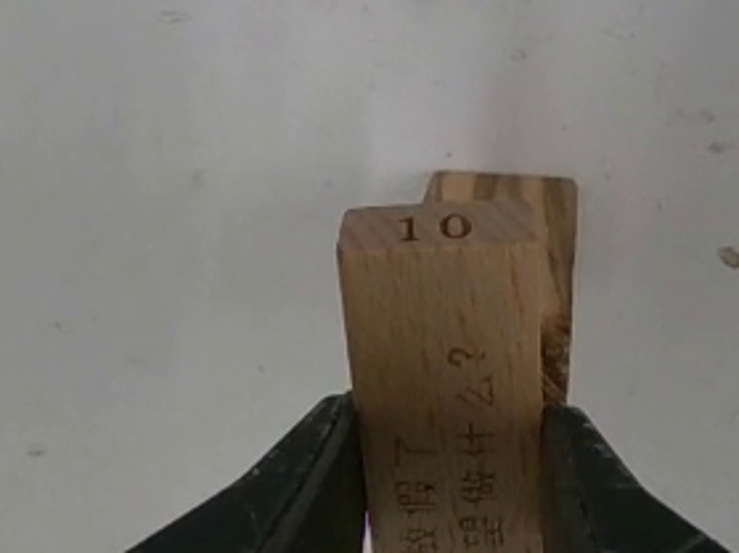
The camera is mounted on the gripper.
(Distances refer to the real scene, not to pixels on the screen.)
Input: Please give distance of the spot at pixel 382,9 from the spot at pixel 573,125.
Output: 4.3 cm
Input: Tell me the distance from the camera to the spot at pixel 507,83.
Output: 20.0 cm
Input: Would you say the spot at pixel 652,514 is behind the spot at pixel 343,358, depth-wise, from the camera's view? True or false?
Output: false
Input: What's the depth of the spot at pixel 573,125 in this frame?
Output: 20.1 cm
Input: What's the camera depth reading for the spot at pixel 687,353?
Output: 21.9 cm
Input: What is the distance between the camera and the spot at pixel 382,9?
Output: 19.8 cm
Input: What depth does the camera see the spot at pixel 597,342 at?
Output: 22.2 cm
